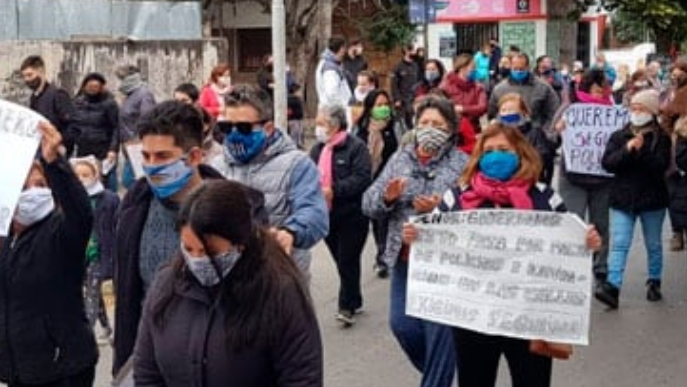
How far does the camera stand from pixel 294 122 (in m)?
21.8

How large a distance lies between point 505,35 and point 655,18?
448 centimetres

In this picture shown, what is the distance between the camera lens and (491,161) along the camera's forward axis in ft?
20.5

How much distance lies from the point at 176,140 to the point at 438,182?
2.60m

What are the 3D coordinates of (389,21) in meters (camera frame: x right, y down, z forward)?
(1.28, -4.88, 37.61)

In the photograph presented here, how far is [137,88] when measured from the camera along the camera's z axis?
13480 millimetres

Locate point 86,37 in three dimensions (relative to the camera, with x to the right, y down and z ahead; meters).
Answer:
(-3.97, -2.41, 20.05)

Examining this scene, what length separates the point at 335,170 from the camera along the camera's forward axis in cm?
968

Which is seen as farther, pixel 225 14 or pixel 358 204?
pixel 225 14

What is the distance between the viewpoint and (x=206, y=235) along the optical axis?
3611 mm

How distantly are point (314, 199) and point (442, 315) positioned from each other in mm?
970

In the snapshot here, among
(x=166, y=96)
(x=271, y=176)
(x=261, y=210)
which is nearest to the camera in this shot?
(x=261, y=210)

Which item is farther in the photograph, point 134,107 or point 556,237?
point 134,107

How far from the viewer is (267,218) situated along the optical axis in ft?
17.0

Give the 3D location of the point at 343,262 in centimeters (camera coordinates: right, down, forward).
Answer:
(0, 52, 989)

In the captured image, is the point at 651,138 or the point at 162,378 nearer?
the point at 162,378

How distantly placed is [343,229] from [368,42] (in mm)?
29324

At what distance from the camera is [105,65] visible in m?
19.9

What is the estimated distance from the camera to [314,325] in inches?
149

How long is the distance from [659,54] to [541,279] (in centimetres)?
3640

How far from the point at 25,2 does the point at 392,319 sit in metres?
12.3

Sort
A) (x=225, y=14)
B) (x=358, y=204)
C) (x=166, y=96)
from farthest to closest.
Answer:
(x=225, y=14) > (x=166, y=96) > (x=358, y=204)

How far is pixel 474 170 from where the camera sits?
6.35 metres
